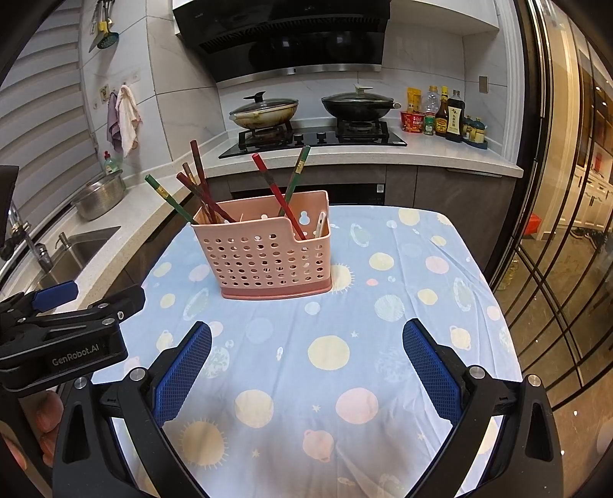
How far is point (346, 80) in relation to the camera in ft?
3.281

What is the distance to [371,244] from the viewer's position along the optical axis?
1.468ft

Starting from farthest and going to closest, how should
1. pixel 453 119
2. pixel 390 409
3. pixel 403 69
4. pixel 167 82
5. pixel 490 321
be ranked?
pixel 403 69 → pixel 453 119 → pixel 167 82 → pixel 490 321 → pixel 390 409

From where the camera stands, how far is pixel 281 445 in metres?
0.202

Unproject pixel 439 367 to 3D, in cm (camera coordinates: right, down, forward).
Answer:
(4.6, 3.8, 6.8)

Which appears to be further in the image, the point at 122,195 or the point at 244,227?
the point at 122,195

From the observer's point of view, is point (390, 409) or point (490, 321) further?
point (490, 321)

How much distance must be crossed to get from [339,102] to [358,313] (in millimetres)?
852

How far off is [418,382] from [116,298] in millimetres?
314

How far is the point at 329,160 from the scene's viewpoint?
758mm

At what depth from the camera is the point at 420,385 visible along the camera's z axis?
0.237m

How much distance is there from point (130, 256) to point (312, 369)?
50.1 cm

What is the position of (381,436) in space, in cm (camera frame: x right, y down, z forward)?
(8.1, 19.8, 19.9)

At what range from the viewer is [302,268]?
338 millimetres

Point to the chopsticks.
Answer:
(198,190)

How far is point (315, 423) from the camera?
22.1 centimetres

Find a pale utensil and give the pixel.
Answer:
(320, 224)

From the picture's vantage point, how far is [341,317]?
333 millimetres

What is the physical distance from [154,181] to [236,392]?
0.904ft
